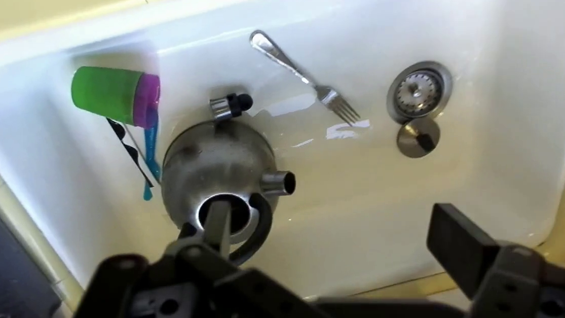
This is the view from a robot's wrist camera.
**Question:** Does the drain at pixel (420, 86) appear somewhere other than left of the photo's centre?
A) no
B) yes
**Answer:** B

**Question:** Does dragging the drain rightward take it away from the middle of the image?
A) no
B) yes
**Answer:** B

